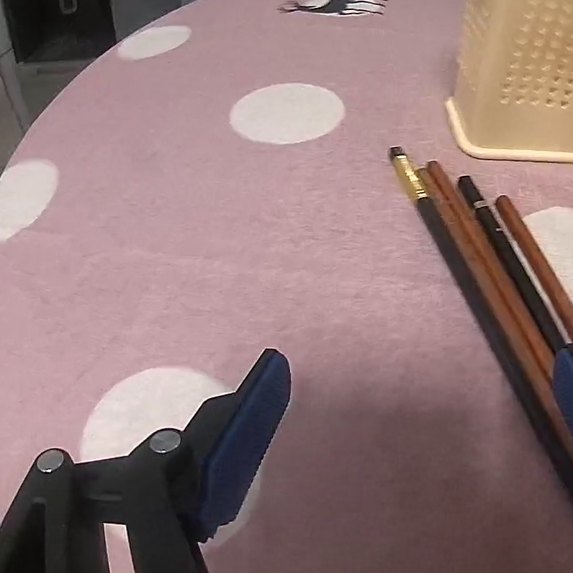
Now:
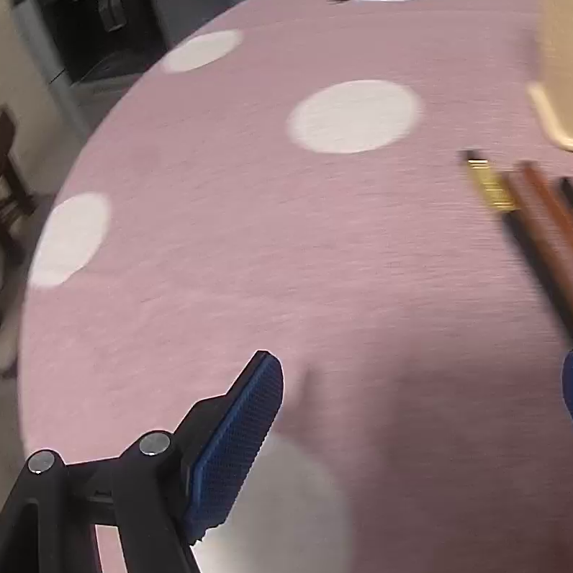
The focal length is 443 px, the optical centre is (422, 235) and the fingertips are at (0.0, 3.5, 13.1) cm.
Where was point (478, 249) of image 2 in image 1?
[383, 230]
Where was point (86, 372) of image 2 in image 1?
[27, 317]
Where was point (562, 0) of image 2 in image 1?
[478, 26]
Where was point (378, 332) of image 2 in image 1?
[292, 291]
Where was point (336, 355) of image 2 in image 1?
[255, 308]
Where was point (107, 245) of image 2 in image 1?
[54, 207]
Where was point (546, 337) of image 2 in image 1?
[436, 303]
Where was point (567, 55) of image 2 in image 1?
[477, 73]
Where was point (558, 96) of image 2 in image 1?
[466, 108]
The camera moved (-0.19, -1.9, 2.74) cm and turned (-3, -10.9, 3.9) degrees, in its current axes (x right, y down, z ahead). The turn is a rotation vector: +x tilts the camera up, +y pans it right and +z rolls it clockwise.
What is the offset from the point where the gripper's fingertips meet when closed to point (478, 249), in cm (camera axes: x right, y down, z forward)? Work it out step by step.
Same point in image 1: (383, 230)
Lens distortion: small
With the camera's turn undone = (383, 230) rotated by (3, 10.9, -3.9) degrees = (466, 206)
Shift in y = 206 - 249 = -43 px
Pixels from centre = 206 - 235 = -29 px
Depth = (focal length · move down - pixels from centre · move ahead) / shift = (443 · (-1.9) - (-29) · 2.74) / (-43) = (-841.7 - (-79.46)) / (-43) = -762.24 / (-43) = 17.7 cm
Right of the camera = (x - centre x) · depth / focal length = (478 - 422) · 17.7 / 443 = 2.2 cm
Down from the camera = (y - centre y) · depth / focal length = (249 - 235) · 17.7 / 443 = 0.6 cm
Offset = (right, down, depth) - fingertips = (2.2, 0.6, 17.7) - (0.0, 3.5, 13.1) = (2.2, -2.9, 4.6) cm
Between the fingers? no
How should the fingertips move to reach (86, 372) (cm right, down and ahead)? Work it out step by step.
Same point in image 1: (27, 317)
Lens distortion: too large to triangulate
Depth by eye ≈ 14.6 cm
Right of the camera ≈ -14.9 cm
Down from the camera ≈ 6.0 cm
Offset = (right, down, depth) - fingertips = (-14.9, 6.0, 14.6) - (0.0, 3.5, 13.1) = (-14.9, 2.5, 1.5) cm
Between the fingers? no
